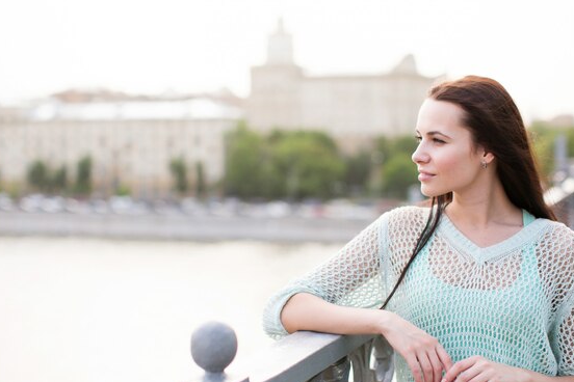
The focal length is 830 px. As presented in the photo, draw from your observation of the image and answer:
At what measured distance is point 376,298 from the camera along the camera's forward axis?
1488 mm

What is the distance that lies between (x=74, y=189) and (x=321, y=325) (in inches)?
2138

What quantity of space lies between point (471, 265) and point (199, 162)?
5220cm

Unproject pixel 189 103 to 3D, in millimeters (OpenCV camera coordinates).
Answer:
(-7024, -6349, 59959)

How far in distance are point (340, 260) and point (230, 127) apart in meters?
54.6

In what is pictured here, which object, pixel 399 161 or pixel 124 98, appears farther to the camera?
pixel 124 98

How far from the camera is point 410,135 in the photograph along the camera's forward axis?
5571cm

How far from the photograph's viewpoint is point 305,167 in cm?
4766

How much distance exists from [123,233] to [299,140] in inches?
521

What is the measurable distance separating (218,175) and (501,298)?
52.5 metres

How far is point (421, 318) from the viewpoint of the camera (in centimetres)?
140

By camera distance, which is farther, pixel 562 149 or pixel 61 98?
pixel 61 98

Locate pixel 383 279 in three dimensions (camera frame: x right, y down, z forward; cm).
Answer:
(17, 16, 148)

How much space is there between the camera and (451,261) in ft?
4.63

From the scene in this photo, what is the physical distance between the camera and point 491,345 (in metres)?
1.35

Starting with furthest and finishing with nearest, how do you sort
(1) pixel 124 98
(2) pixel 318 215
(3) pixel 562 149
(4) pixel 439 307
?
(1) pixel 124 98
(2) pixel 318 215
(3) pixel 562 149
(4) pixel 439 307

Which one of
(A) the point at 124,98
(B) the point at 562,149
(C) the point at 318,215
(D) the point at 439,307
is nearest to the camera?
(D) the point at 439,307

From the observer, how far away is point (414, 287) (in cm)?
141

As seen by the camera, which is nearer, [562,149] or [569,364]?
[569,364]

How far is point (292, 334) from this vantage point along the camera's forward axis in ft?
4.36

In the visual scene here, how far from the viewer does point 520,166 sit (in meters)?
1.48

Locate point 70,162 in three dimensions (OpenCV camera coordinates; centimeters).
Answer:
(-1469, -194, 5630)

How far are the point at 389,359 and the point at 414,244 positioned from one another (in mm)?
307
